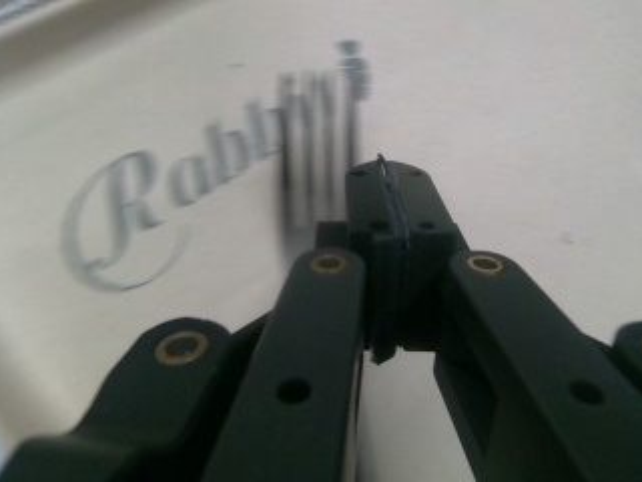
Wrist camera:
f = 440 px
> how far is it the surface at (57, 292) to the surface at (7, 336)
Report lengths in centimeters. Reply in plain English.
About 1.4 centimetres apart.
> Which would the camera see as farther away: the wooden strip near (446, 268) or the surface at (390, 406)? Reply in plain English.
I'd need a view that shows the wooden strip, and this one doesn't.
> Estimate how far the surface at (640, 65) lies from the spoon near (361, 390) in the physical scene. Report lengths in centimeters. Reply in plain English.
I don't see the spoon anywhere in the frame.
> Which is closer to the camera if you compare the surface at (137, 149) and the surface at (287, 422)? Reply in plain English.
Should be the surface at (287, 422).
